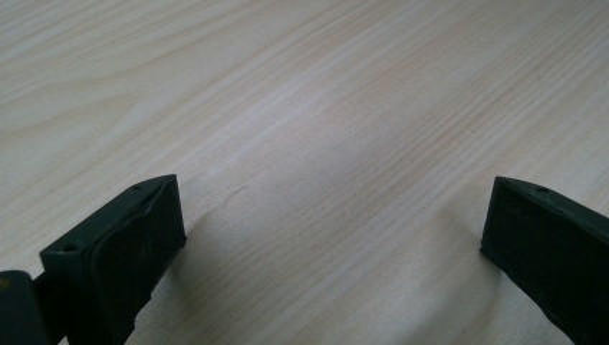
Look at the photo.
The distance between the lens and the spot at (78, 127) is 11.6cm.
The distance between the lens and the spot at (58, 97) is 12.3cm.
The distance between the lens and the spot at (512, 207) is 6.9cm.
